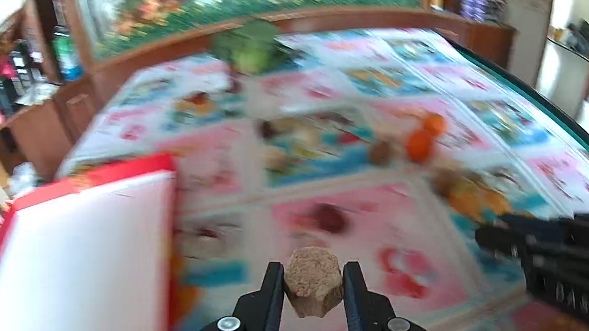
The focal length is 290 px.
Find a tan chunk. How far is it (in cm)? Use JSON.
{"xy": [313, 282], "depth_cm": 10.9}
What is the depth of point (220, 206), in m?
0.245
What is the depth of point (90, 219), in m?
0.228
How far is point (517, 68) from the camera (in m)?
1.257
